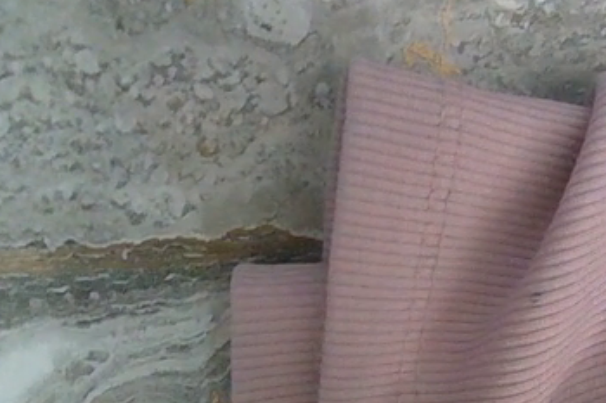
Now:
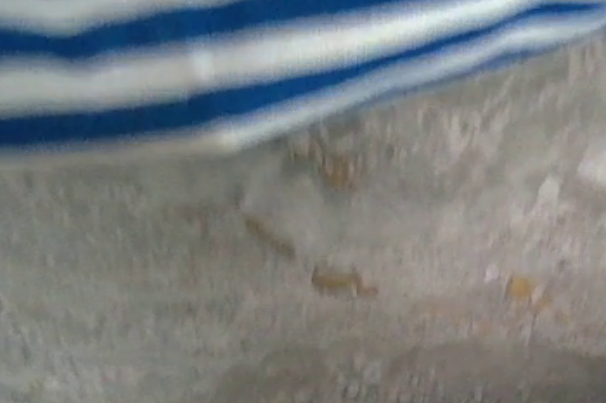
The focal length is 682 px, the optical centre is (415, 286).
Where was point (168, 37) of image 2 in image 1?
out of view
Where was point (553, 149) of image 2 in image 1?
out of view
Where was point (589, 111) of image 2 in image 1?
out of view
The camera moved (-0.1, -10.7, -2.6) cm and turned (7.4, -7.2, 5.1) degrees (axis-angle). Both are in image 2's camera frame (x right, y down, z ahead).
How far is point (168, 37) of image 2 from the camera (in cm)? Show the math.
In image 1: out of view, so can't triangulate
Depth ≈ 7.5 cm
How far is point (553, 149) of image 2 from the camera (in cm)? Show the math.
In image 1: out of view, so can't triangulate
Depth ≈ 12.4 cm
